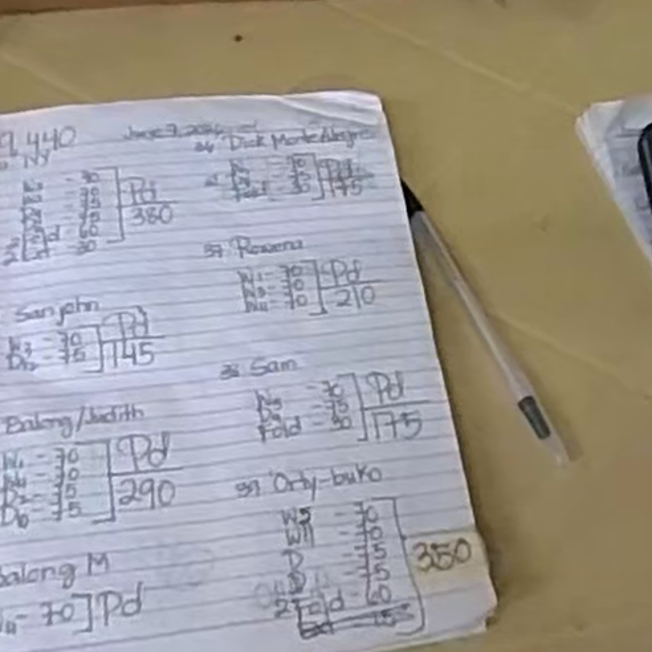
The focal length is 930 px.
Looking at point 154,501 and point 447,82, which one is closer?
point 154,501

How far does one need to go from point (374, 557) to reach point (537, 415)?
0.091m

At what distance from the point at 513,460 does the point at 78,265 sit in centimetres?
19.6

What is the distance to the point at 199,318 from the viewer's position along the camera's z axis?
15.31 inches

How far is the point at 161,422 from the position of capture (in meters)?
0.366

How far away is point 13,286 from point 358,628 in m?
0.191

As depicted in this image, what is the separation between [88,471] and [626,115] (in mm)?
292

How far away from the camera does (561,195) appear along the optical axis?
0.442m

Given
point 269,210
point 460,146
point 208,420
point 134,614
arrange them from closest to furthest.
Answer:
point 134,614
point 208,420
point 269,210
point 460,146

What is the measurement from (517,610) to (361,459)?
78 mm

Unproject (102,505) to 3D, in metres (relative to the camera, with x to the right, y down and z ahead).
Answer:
(-0.080, 0.063, 0.349)

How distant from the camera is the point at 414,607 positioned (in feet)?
1.113

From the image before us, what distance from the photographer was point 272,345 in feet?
1.261

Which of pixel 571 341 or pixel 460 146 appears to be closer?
pixel 571 341

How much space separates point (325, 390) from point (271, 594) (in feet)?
0.257

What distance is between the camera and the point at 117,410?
369 mm

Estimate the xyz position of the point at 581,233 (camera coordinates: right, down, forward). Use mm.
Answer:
(120, -44, 432)

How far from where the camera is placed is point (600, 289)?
0.418m

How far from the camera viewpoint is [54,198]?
1.332 ft

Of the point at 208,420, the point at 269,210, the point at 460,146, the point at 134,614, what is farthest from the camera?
the point at 460,146

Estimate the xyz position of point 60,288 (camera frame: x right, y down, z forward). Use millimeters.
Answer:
(-110, -16, 388)

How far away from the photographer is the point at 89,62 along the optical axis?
18.88 inches

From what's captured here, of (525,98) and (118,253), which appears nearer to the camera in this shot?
(118,253)
